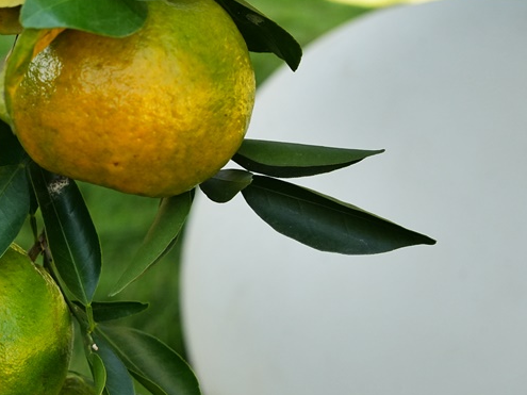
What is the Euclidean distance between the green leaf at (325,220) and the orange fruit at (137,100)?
about 92 millimetres
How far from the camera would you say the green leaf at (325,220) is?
about 470 millimetres
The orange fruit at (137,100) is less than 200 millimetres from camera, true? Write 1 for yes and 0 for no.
0
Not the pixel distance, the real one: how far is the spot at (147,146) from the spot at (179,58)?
about 25 millimetres
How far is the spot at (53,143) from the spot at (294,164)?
about 79 millimetres
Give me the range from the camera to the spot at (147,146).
about 412 millimetres
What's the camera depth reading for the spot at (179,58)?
about 410 millimetres
